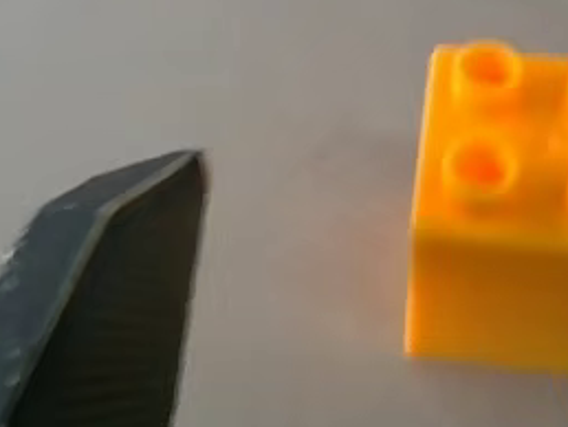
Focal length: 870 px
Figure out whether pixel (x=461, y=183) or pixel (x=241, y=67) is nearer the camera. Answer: pixel (x=461, y=183)
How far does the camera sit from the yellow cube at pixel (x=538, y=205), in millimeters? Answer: 104 millimeters
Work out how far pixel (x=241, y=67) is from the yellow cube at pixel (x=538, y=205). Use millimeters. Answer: 79 millimeters
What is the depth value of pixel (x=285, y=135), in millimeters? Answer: 155 millimeters
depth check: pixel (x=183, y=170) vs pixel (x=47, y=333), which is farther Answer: pixel (x=183, y=170)
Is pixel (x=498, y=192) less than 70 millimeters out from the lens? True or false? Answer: false
